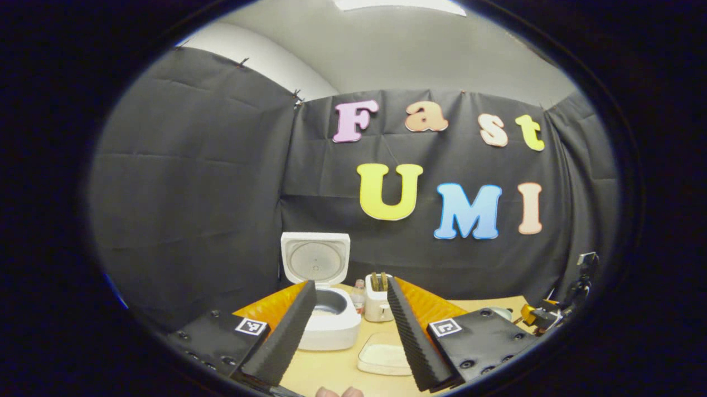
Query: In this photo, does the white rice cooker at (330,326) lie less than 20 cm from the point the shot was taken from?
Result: no
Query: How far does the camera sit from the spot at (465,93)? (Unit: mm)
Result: It's roughly 782 mm from the lens.
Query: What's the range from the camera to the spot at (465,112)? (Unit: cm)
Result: 79.0 cm or so.
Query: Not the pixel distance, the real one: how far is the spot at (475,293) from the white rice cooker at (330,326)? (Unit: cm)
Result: roughly 89.1 cm
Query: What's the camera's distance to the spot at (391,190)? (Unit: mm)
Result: Close to 958 mm.
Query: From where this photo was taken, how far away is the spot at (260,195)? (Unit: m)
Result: That's 1.003 m.
